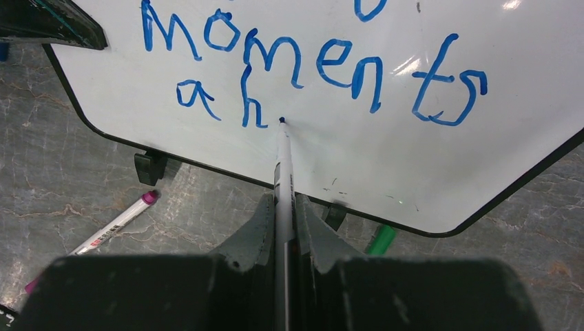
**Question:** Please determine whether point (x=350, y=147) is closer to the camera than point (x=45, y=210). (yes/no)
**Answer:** yes

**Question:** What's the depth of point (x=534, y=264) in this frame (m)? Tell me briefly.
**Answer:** Estimated at 0.257 metres.

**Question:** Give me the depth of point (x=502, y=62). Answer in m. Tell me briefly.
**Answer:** Somewhere near 0.126 metres.

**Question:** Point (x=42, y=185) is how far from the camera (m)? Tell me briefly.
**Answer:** Maybe 0.261 metres.

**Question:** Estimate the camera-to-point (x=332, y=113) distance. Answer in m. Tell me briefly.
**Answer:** Depth: 0.168 metres.

